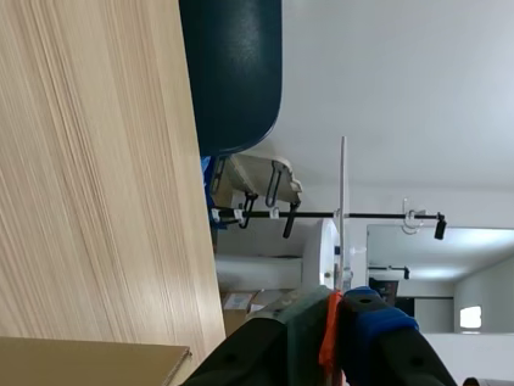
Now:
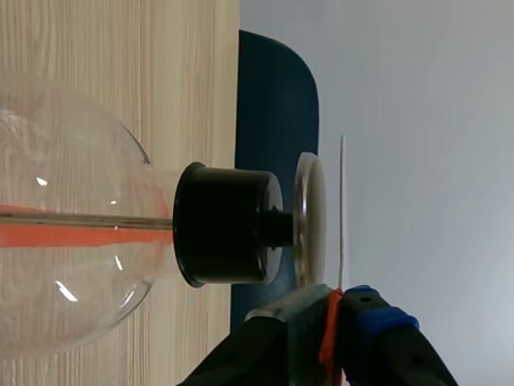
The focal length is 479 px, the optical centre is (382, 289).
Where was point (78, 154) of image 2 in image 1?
out of view
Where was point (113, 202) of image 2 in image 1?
out of view
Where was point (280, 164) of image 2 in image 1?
out of view
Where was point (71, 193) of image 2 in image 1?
out of view
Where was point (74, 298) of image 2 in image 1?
out of view
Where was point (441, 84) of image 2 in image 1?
out of view
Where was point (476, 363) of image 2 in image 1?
[472, 150]
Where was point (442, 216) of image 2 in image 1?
out of view
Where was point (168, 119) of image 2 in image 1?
out of view
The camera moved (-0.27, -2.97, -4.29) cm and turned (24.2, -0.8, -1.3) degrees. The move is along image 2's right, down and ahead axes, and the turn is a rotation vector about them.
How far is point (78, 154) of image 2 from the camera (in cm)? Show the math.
Same point in image 1: out of view, so can't triangulate
Estimated depth ≈ 13.3 cm
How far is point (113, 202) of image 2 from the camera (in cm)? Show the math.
Same point in image 1: out of view, so can't triangulate
Estimated depth ≈ 13.0 cm
